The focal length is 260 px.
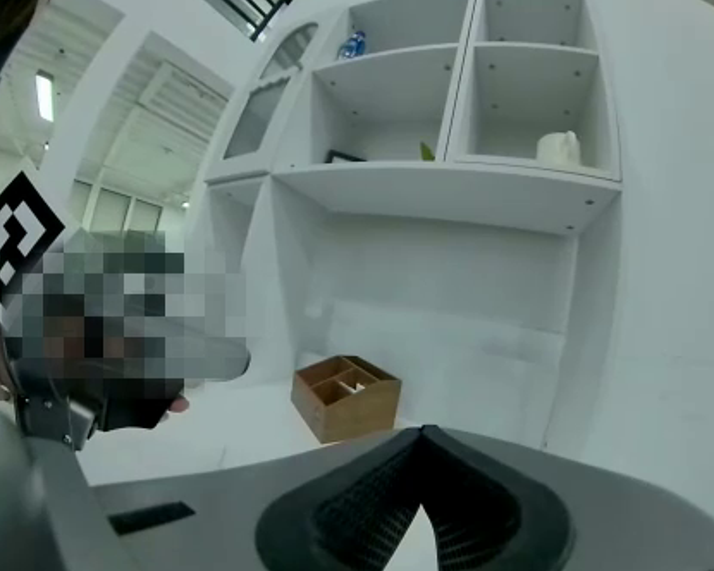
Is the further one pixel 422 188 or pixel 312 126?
pixel 312 126

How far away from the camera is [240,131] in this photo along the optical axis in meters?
0.703

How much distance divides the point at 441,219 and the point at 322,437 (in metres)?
0.572

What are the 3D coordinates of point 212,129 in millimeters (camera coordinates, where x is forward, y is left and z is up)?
(2485, 1580, 1608)

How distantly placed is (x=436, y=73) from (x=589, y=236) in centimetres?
51.5

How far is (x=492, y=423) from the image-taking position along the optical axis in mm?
472

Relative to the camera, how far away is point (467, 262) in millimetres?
600

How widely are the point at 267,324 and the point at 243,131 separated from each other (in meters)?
0.542

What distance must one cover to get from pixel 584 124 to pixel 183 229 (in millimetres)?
2074

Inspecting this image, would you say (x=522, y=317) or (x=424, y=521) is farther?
(x=522, y=317)

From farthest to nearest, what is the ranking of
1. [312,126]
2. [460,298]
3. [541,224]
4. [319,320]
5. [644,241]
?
[319,320] > [312,126] > [460,298] > [541,224] > [644,241]

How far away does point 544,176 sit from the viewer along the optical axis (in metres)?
0.312

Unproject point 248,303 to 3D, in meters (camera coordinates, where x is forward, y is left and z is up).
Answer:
(0.611, 0.254, -0.040)

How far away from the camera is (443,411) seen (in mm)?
537

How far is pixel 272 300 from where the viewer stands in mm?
670

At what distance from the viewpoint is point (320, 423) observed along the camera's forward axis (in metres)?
0.438

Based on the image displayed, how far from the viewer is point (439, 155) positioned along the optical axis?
403 millimetres

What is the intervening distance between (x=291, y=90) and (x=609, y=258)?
0.802m

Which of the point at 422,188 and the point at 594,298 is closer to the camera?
the point at 594,298

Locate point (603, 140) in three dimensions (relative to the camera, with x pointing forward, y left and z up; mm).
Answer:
(290, -406, 268)

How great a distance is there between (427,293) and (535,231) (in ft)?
1.022

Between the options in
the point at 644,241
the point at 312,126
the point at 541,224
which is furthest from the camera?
the point at 312,126

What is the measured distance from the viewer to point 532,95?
448 mm
